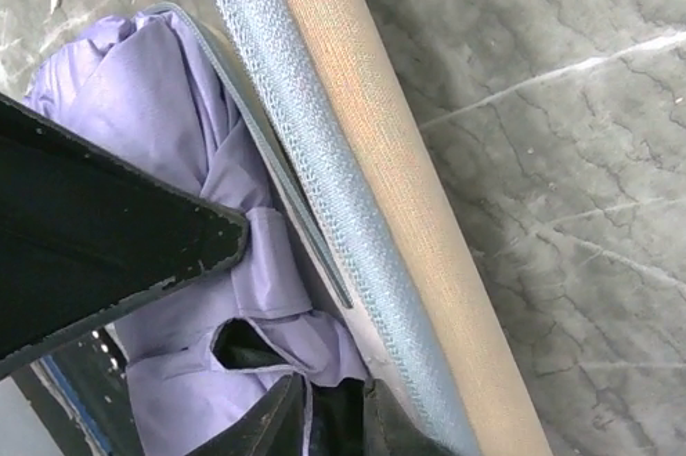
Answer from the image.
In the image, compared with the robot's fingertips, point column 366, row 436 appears lower.
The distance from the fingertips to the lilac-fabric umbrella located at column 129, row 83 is 10 centimeters.
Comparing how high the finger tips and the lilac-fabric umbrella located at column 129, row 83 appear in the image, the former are lower.
